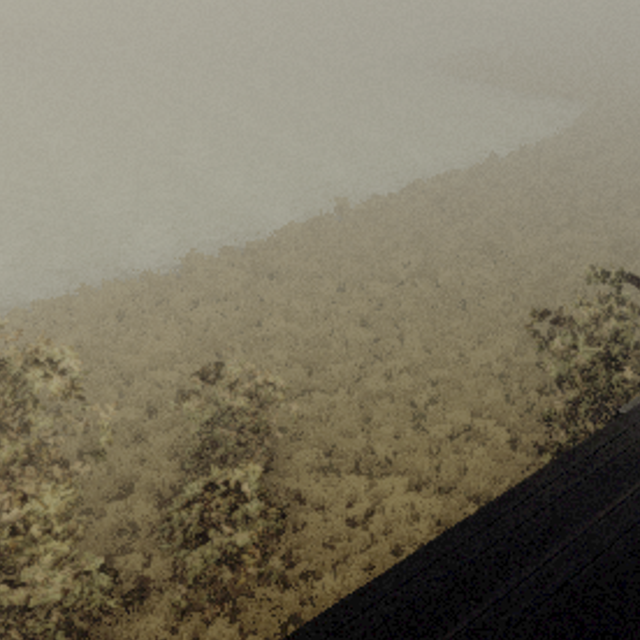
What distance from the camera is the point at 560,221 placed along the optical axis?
28817mm

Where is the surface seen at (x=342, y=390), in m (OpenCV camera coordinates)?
(0.67, 1.67, 18.49)

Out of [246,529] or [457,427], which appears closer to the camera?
[246,529]

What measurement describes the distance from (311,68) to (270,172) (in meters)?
27.4

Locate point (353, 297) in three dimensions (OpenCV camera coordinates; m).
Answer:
(1.16, -0.73, 22.86)

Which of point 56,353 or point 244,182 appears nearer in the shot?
point 56,353

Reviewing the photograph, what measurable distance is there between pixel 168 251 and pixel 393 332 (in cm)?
1033

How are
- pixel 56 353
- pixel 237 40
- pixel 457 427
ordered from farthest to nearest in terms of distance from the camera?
1. pixel 237 40
2. pixel 457 427
3. pixel 56 353

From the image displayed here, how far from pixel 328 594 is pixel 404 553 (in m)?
1.82

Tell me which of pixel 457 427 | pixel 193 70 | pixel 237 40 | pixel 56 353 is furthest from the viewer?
pixel 237 40

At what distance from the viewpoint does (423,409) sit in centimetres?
1840

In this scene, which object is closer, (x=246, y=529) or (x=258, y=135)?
(x=246, y=529)

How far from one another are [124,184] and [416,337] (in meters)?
19.0

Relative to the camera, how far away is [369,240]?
26.8m

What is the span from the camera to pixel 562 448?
1384 cm

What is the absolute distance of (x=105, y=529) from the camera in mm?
15555

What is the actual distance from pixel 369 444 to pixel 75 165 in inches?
1010
